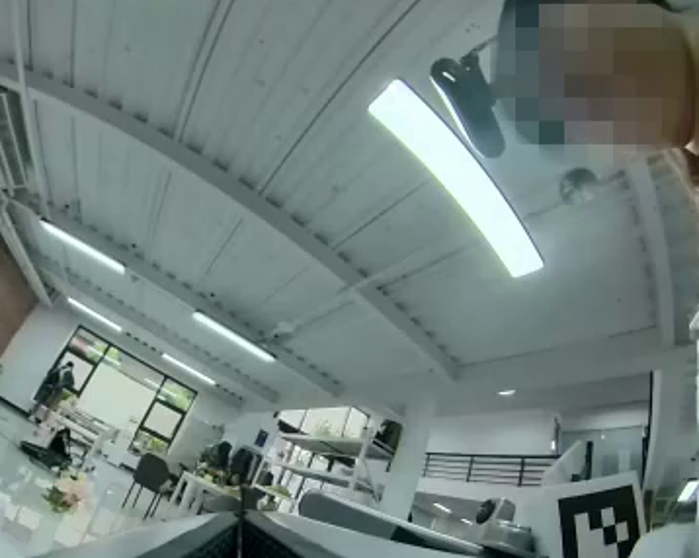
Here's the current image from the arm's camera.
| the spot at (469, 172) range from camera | 1.44m. |
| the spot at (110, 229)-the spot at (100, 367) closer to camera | The spot at (110, 229). |
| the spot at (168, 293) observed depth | 3.26m. |
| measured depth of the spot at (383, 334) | 3.31m. |
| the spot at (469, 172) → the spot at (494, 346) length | 2.09m. |
